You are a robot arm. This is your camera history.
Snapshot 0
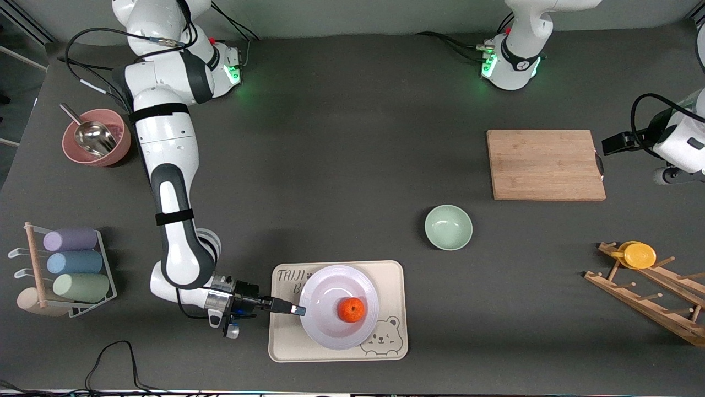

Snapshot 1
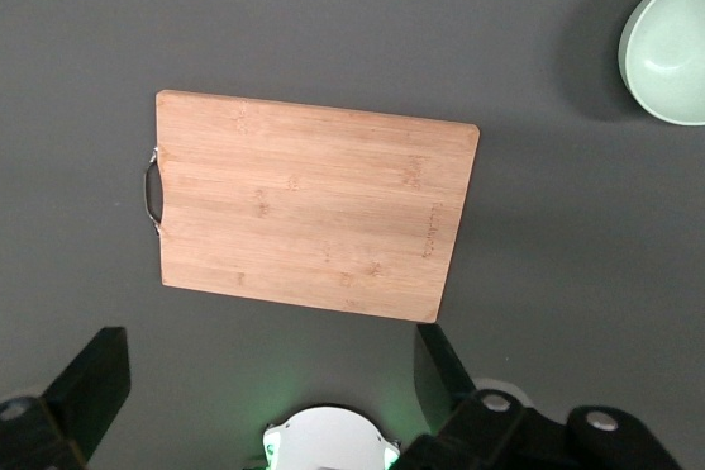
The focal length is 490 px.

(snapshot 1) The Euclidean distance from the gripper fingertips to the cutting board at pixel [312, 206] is 0.370 metres.
